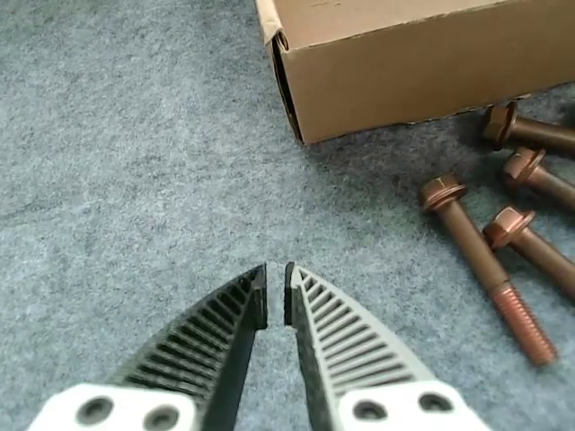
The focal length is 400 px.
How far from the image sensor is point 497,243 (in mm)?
146

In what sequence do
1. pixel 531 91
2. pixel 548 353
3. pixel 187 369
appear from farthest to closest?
pixel 531 91 > pixel 548 353 > pixel 187 369

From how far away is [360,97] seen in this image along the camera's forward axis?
156 millimetres

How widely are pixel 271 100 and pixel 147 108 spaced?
0.066 metres

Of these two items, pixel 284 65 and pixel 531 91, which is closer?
pixel 284 65

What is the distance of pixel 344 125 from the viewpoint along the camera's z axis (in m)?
0.173

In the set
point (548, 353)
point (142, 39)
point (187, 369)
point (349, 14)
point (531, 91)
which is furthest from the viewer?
point (142, 39)

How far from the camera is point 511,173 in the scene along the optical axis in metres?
0.153

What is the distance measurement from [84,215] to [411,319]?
0.154 m

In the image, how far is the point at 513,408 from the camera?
136mm

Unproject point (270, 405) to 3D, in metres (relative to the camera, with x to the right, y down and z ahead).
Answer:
(-0.006, 0.070, 0.150)

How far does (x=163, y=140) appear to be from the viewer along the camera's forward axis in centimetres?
20.3

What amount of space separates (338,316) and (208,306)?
1.35 inches

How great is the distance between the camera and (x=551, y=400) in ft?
0.442

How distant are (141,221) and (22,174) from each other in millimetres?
78

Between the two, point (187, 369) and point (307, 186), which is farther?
point (307, 186)

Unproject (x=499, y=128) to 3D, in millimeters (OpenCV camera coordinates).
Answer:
(83, -34, 160)

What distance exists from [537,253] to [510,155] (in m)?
0.047

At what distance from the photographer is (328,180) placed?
0.179 metres

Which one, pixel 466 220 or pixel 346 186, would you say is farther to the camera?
pixel 346 186

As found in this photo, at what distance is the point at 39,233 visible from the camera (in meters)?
0.195

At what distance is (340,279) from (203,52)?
0.475 ft

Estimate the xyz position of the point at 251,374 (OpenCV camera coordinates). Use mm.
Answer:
(-14, 61, 155)
